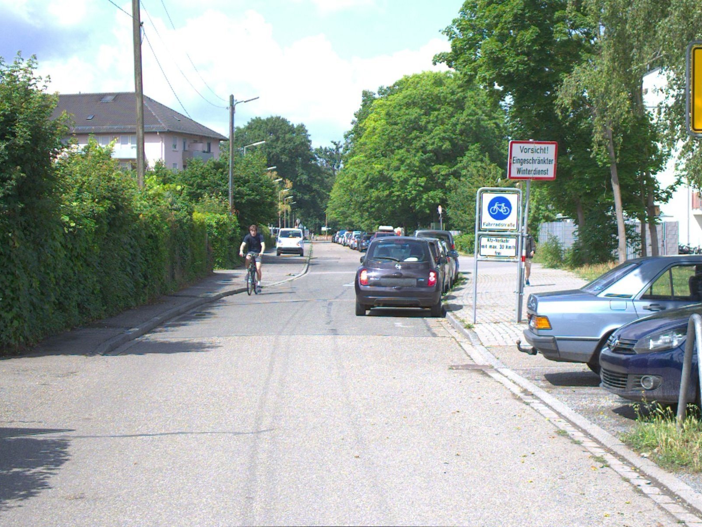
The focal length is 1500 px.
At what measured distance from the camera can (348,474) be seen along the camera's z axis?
9774 mm

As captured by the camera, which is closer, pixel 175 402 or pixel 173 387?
pixel 175 402

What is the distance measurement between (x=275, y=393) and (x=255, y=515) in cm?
654

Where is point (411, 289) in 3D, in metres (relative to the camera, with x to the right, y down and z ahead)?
(1.13, 0.48, 28.17)

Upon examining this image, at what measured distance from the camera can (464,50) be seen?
56.5m

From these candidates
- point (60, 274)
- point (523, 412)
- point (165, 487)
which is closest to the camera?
point (165, 487)

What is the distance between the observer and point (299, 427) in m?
12.2

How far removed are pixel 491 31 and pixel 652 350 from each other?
43343 millimetres

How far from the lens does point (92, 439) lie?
36.3ft

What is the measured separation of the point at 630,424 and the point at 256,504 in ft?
16.3

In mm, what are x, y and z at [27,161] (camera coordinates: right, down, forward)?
(-3911, -1227, 18141)

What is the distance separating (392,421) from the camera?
1264cm

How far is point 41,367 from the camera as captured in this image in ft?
55.5

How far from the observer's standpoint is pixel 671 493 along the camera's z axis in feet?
30.4

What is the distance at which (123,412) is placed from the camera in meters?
12.9

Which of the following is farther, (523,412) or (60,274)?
(60,274)

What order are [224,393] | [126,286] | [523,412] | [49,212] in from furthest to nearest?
[126,286]
[49,212]
[224,393]
[523,412]

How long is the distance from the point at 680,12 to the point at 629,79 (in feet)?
10.2

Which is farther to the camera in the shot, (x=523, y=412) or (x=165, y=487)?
(x=523, y=412)

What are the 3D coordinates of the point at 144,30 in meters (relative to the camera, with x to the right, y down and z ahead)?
(-4.35, -4.88, 31.65)

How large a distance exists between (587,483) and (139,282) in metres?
20.2

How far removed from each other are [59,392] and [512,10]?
3575 cm

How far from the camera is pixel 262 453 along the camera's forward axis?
10.6 meters
